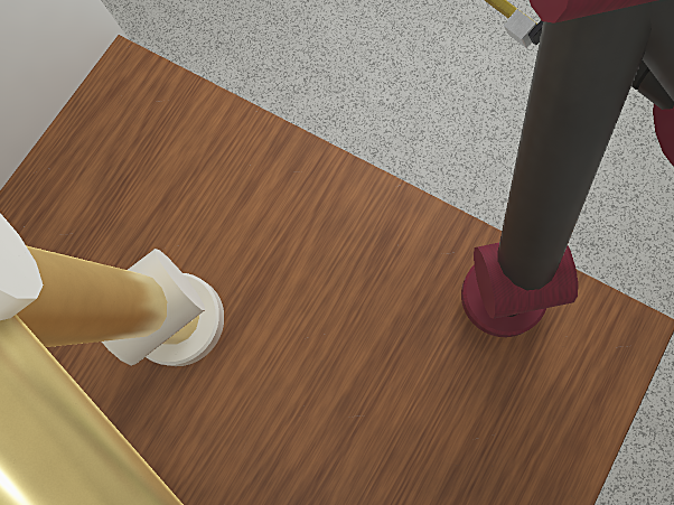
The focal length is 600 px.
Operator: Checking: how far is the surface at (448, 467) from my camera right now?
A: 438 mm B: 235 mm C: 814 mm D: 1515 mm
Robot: C
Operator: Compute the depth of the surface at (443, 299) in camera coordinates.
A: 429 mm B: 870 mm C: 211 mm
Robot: B
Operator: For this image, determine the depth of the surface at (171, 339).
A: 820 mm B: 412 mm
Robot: A
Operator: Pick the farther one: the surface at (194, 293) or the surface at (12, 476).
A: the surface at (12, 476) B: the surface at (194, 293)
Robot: B
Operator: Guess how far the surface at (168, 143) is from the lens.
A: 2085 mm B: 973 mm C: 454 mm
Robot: B
